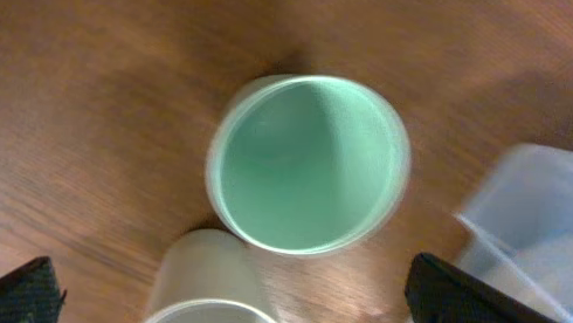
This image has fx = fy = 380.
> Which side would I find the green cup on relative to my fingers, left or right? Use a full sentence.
Relative to my fingers, the green cup is on my right.
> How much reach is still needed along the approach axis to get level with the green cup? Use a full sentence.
The along-axis distance from the fingertips to the green cup works out to 124 millimetres.
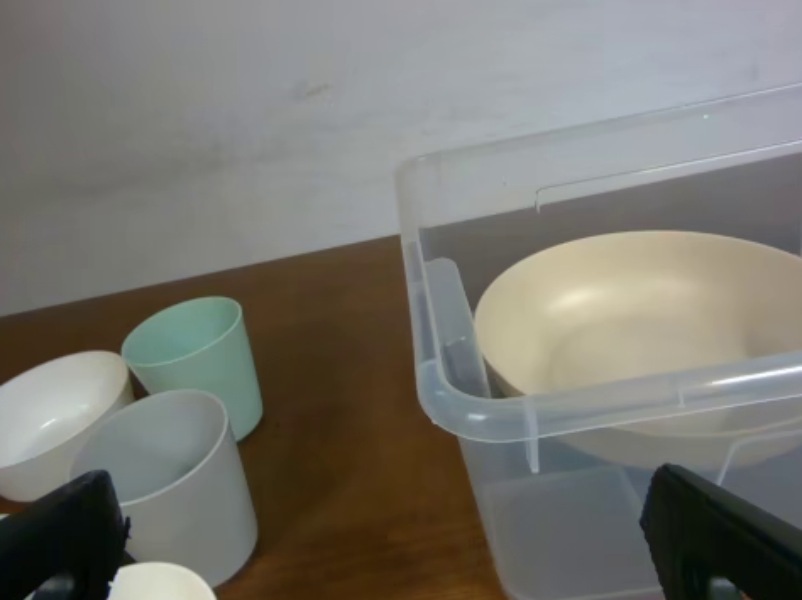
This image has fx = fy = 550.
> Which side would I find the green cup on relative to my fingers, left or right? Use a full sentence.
Relative to my fingers, the green cup is on my left.
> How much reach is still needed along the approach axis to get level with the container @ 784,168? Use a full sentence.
The along-axis distance from the fingertips to the container @ 784,168 works out to 322 millimetres.
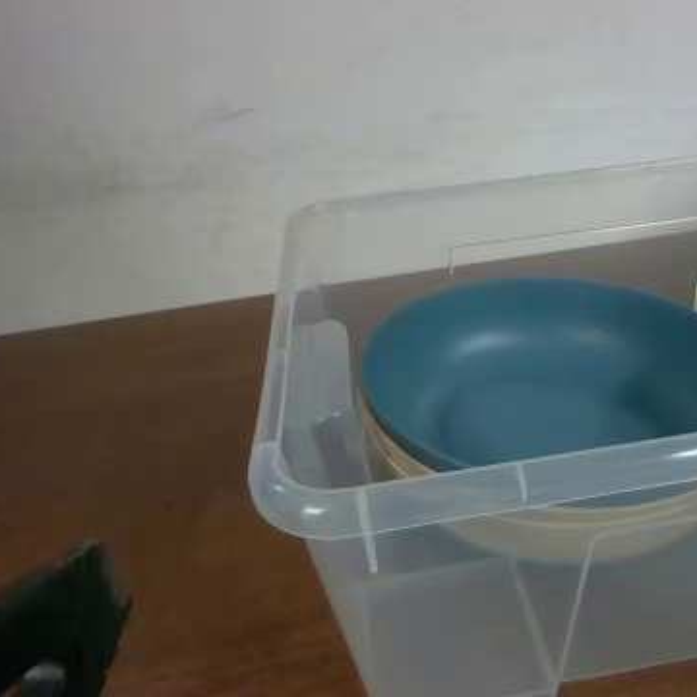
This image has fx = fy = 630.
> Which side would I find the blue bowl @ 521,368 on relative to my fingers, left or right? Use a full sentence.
Relative to my fingers, the blue bowl is on my right.
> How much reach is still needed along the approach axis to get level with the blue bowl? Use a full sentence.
The along-axis distance from the fingertips to the blue bowl works out to 280 millimetres.
